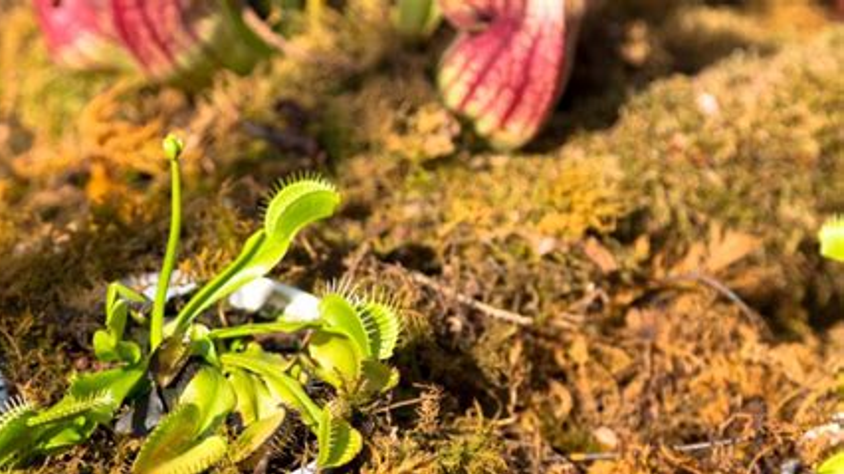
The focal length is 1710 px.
how long the small twig at x=676, y=447 is, in millimeters? Just the number.
Answer: 58
Judging from the image, how far is the small twig at x=676, y=447 from the green leaf at x=264, y=242, in millimeters? Just the number.
Answer: 132
What's the depth to the green leaf at x=264, y=242, in millimeters? Just the number.
Answer: 441
How much distance separates the camera from the plant stem at x=171, y=242, in millimeters? Just the number.
Answer: 430
